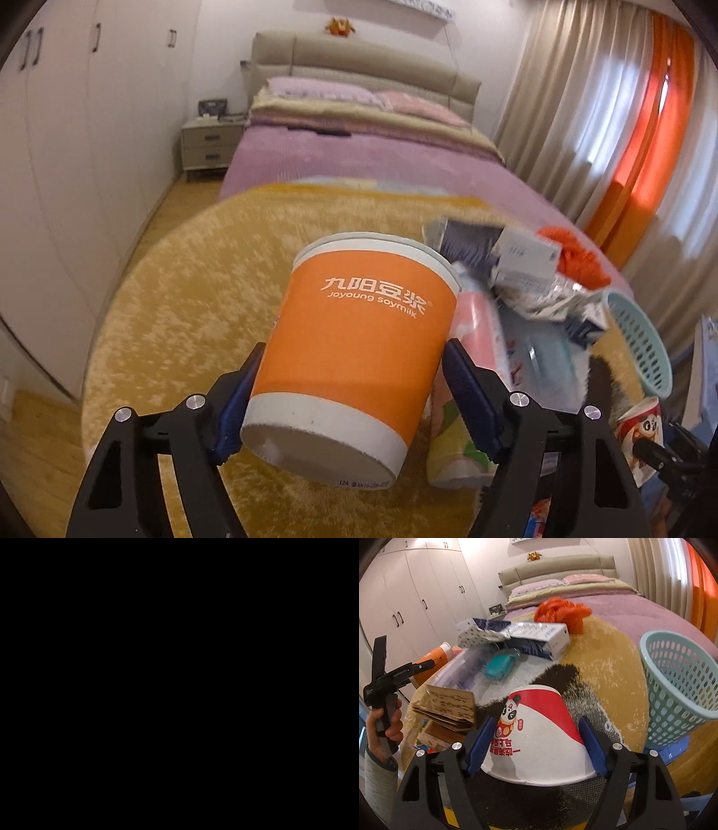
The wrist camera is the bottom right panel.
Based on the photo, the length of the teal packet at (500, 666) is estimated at 0.07 metres.
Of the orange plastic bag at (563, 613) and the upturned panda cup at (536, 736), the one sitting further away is the orange plastic bag.
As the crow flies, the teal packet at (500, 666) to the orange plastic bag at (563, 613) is 0.14 metres.
